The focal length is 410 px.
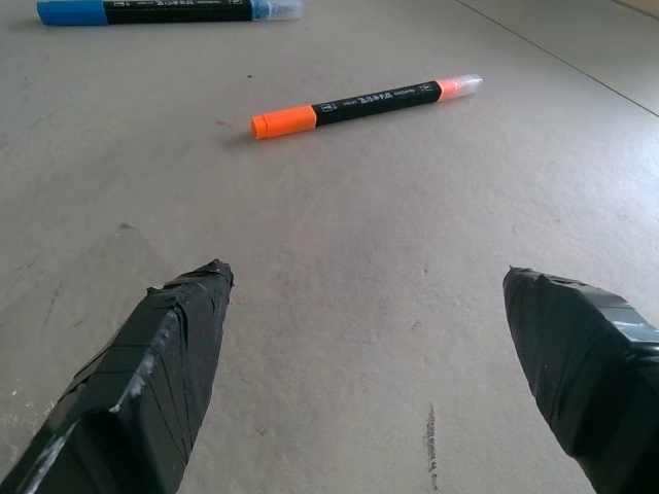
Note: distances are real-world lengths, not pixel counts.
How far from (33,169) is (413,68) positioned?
0.685ft

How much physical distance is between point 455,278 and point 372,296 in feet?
0.133

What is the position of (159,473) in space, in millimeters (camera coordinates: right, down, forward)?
(-26, 35, 62)

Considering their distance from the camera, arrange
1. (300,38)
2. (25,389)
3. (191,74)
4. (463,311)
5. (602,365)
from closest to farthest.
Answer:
(602,365) < (25,389) < (463,311) < (191,74) < (300,38)

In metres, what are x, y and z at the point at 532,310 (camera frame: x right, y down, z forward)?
(0.046, 0.014, 0.088)

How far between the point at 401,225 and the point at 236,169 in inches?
3.16

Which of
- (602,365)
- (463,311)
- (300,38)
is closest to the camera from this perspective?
(602,365)

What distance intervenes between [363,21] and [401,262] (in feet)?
0.582

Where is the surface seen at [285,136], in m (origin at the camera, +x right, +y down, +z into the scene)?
(-0.019, -0.056, 0.204)

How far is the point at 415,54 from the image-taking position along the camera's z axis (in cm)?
25.6

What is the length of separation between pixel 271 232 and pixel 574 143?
0.633ft

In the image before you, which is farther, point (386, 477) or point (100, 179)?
point (100, 179)

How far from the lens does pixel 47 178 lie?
168 millimetres

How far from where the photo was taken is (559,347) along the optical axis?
0.253 feet

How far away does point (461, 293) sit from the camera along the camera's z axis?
17.6 centimetres

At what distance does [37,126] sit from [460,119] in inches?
8.48

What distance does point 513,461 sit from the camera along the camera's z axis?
14.4 centimetres

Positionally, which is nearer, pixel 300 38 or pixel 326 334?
pixel 326 334

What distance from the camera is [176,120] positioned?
195 millimetres

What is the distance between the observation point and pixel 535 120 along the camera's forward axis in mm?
245

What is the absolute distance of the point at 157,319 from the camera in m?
0.070

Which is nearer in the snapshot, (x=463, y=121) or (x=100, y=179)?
(x=100, y=179)

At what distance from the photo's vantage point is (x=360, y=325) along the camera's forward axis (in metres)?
0.160
